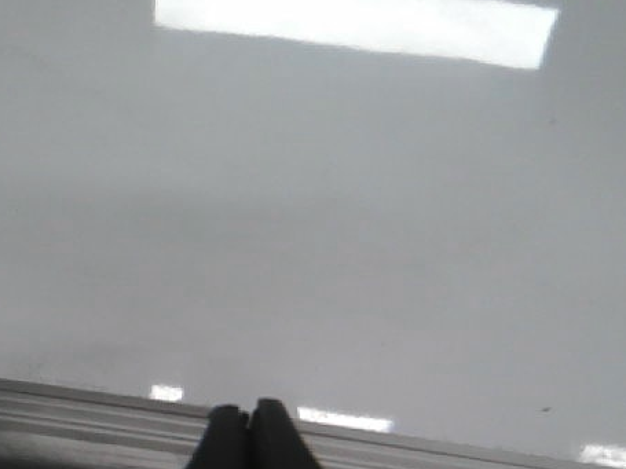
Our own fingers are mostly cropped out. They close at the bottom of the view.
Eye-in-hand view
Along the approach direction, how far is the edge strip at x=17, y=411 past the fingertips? ~0.044 metres
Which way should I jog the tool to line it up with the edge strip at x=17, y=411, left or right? left
